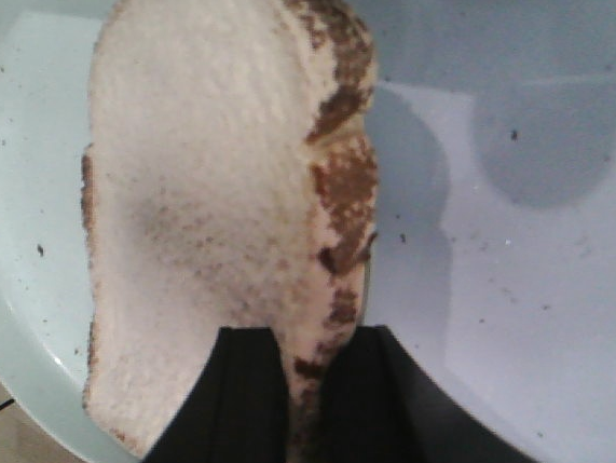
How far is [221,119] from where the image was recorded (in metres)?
0.11

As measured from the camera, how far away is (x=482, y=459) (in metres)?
0.07

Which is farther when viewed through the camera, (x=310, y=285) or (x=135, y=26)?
(x=135, y=26)

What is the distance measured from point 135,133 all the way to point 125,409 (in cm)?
8.5

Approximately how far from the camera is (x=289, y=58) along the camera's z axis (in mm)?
95

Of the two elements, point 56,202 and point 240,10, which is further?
point 56,202

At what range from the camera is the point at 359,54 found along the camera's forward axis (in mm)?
95

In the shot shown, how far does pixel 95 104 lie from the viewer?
0.15 metres

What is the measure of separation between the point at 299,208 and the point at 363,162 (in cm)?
1.4

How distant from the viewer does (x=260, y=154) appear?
0.11m

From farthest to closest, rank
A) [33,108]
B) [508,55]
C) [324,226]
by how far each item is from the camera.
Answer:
[33,108] → [508,55] → [324,226]

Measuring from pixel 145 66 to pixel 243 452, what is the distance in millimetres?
96

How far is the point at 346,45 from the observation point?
0.09 meters

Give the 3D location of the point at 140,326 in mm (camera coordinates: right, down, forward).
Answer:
(-48, 27, 153)

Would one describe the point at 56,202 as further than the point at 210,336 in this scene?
Yes

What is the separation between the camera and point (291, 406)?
9.7 cm

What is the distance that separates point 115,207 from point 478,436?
11.7 cm

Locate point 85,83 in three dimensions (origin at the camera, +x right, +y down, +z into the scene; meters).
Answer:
(-0.077, -0.051, 0.182)

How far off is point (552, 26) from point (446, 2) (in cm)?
2.5

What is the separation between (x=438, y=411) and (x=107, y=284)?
11.7 centimetres

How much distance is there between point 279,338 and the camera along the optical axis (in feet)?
0.33

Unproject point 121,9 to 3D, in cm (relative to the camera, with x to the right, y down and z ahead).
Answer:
(-4.8, -5.8, 13.7)

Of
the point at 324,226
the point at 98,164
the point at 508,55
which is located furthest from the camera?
the point at 98,164
